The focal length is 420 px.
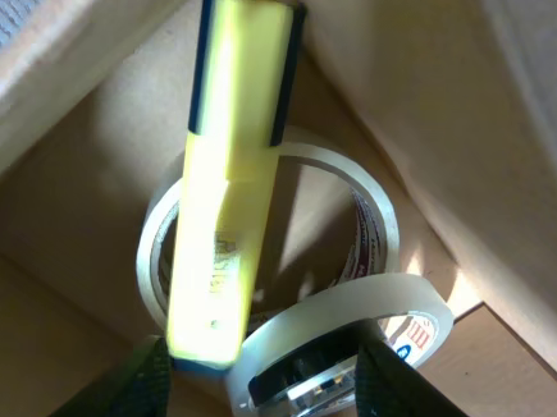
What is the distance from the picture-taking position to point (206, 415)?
0.184 meters

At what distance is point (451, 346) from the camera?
193 millimetres

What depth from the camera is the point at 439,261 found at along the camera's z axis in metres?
0.186

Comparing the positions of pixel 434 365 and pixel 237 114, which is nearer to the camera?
pixel 237 114

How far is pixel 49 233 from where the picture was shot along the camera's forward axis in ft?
0.477

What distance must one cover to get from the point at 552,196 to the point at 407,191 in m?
0.104

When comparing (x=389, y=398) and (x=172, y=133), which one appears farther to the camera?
(x=172, y=133)

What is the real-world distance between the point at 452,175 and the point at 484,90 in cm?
4.5

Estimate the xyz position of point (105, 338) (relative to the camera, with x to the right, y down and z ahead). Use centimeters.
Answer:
(-7.0, 5.3, 16.4)

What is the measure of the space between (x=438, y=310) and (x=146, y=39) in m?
0.135

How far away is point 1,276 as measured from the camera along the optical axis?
0.139 meters

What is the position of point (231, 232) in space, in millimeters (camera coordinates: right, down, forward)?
(-13, 6, 112)

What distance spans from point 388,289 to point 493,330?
0.268 ft

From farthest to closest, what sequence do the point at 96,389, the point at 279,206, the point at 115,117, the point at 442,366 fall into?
1. the point at 442,366
2. the point at 279,206
3. the point at 115,117
4. the point at 96,389

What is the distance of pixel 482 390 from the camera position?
0.562 ft

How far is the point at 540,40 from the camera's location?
46 millimetres

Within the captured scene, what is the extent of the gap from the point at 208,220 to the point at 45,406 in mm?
78

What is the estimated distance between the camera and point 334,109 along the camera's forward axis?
5.74 inches

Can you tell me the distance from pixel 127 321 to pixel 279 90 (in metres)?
0.119

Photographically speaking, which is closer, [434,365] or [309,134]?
[309,134]

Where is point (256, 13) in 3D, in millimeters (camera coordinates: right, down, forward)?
(-5, -42, 90)

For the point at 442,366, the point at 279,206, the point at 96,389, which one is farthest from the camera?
the point at 442,366

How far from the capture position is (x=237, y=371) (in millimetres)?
135
